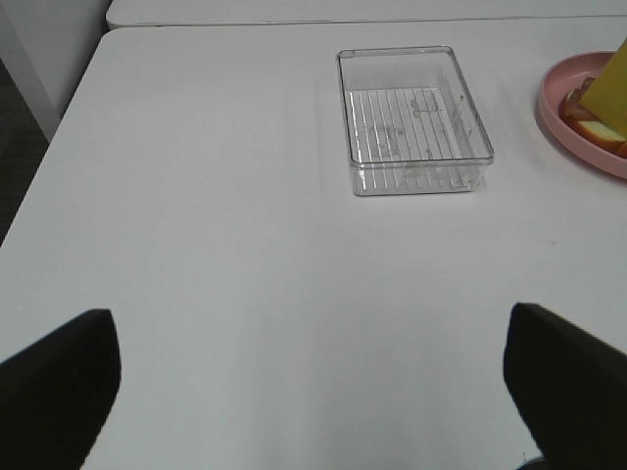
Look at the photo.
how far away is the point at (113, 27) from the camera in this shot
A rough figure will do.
70 cm
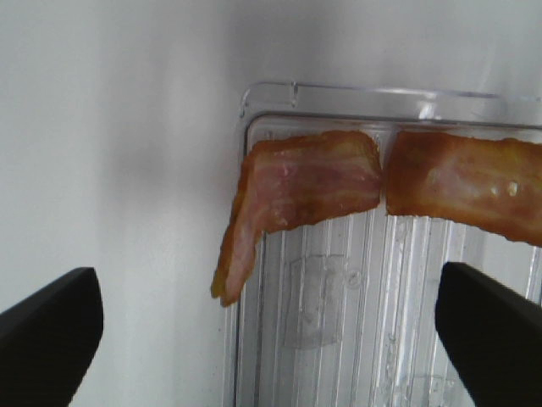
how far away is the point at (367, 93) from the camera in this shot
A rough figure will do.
21 cm
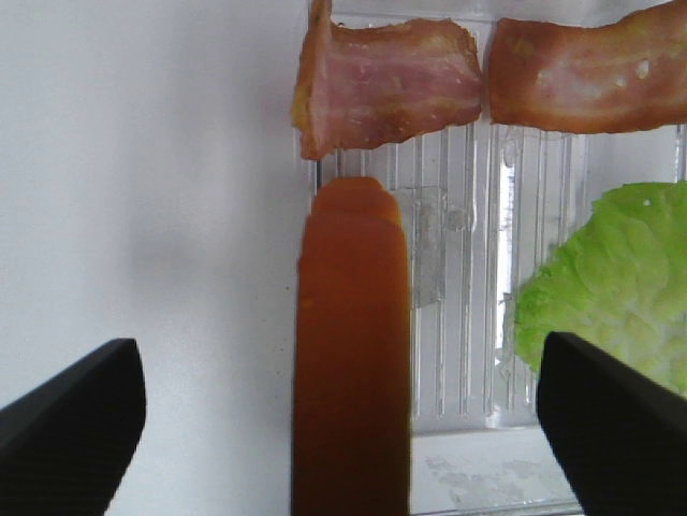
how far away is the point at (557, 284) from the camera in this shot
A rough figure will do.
22 cm
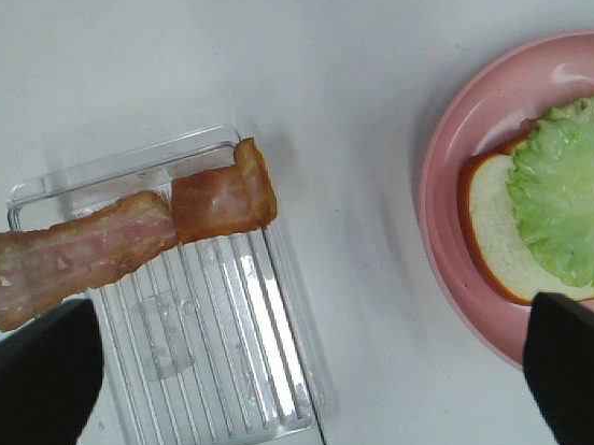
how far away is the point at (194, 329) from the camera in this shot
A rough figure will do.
34 cm
